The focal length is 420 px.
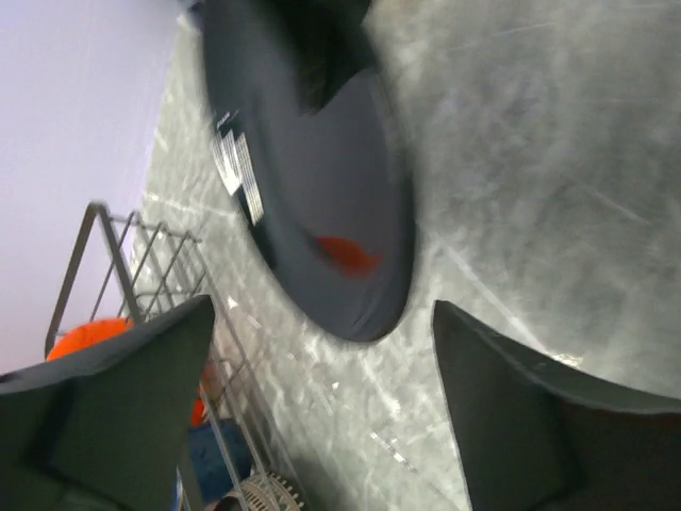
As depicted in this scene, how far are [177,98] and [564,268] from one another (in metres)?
0.51

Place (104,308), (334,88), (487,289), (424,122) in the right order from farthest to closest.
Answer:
1. (104,308)
2. (424,122)
3. (487,289)
4. (334,88)

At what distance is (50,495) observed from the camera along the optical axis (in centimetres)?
7.1

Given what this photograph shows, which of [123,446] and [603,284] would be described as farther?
[603,284]

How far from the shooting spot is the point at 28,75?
48.3cm

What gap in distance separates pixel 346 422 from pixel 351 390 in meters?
0.03

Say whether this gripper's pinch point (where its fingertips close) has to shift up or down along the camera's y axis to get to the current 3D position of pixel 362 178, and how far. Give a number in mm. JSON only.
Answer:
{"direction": "up", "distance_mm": 42}

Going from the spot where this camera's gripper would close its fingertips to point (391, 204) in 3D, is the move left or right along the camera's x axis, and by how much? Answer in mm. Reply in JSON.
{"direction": "right", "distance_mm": 21}

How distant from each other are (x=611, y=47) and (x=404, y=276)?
6.72 inches

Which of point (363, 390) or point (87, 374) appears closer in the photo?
point (87, 374)

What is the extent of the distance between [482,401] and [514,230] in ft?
0.51

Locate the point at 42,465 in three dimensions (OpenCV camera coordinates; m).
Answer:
(-0.047, 0.033, 0.066)

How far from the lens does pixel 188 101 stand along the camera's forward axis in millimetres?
515

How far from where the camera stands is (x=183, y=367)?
122mm

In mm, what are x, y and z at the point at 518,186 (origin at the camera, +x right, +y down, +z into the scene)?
(99, -39, 229)

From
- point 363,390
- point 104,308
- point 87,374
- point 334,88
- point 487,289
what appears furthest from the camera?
point 104,308

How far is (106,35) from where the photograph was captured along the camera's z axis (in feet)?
1.68

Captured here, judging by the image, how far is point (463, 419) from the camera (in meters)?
0.11

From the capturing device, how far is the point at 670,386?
180 mm

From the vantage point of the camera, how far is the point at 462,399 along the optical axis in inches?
4.48

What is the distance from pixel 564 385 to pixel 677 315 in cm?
15.0

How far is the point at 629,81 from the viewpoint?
0.638 feet

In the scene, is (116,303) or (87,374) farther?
(116,303)

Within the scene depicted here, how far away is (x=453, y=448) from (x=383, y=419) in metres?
0.05

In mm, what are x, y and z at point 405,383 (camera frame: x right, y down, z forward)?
(44, 83, 276)

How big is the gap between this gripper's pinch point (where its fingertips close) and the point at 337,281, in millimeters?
14

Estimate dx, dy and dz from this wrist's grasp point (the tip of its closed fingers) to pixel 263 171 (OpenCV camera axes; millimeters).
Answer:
(-27, -56, 34)
